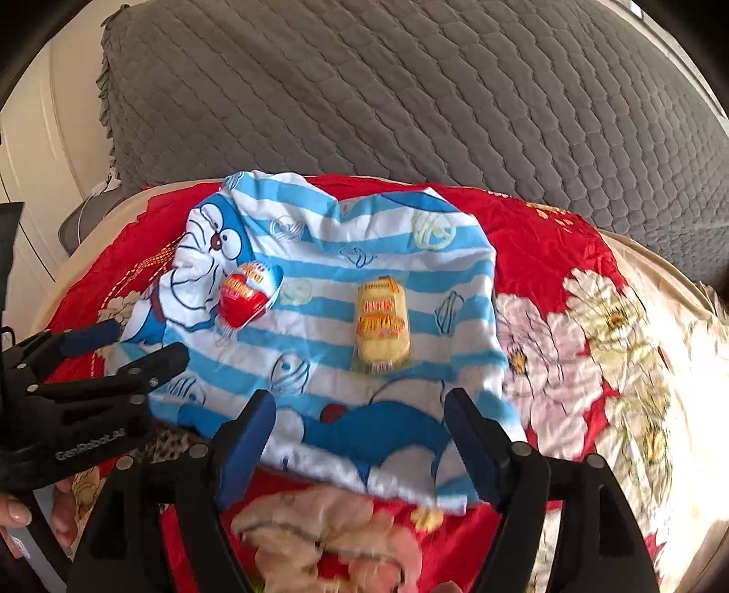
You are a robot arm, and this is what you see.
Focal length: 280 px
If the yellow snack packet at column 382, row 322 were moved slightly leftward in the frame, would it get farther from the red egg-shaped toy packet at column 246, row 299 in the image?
no
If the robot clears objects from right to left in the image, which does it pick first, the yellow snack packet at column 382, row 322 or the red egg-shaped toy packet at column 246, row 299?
the yellow snack packet
